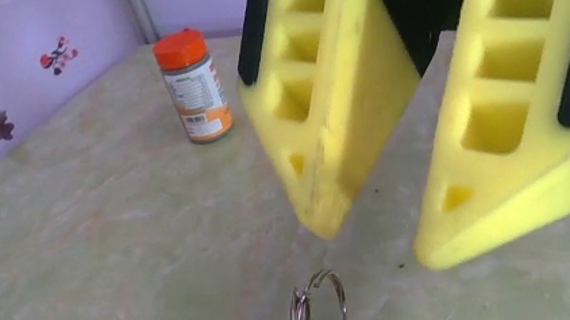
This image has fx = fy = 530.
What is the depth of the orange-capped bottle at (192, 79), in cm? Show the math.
True size ≈ 11.5 cm
Edges: (174, 33), (215, 139)
Size in pixels = √((215 - 174)² + (139 - 33)²) = 114 px
Distance from the camera = focal length · true size / size in pixels = 530 · 11.5 / 114 = 53.5 cm
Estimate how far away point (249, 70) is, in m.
0.123
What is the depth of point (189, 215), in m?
0.471
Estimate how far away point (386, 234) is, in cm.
38.8
